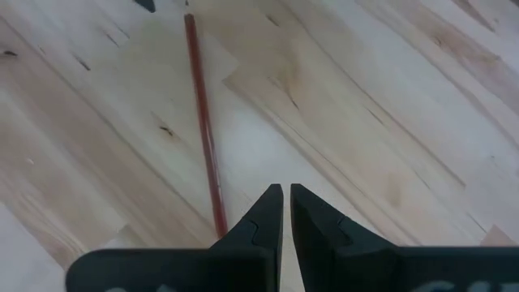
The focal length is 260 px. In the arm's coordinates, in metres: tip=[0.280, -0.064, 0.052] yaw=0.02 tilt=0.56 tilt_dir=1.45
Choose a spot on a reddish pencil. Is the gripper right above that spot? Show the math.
Reddish pencil: at (203, 122)
Going straight down, the gripper lands at: (266, 195)
Offset right in the image ≈ -0.044 m
Offset up in the image ≈ 0.049 m
Image right, in the arm's axes = (cos(yaw), sin(yaw)) = (cos(0.02), sin(0.02)) = (1.000, 0.020)
Image up, in the arm's axes = (-sin(yaw), cos(yaw)) = (-0.020, 1.000)
Move = offset right × image right + offset up × image up = -0.044 × (1.000, 0.020) + 0.049 × (-0.020, 1.000) = (-0.045, 0.048) m
Target = tip + move = (0.280, -0.064) + (-0.045, 0.048) = (0.235, -0.016) m
Length of the move = √((-0.045)² + 0.048²) = 0.066 m
Lined up (within 0.02 m)? 0.066 ≥ 0.02, so no
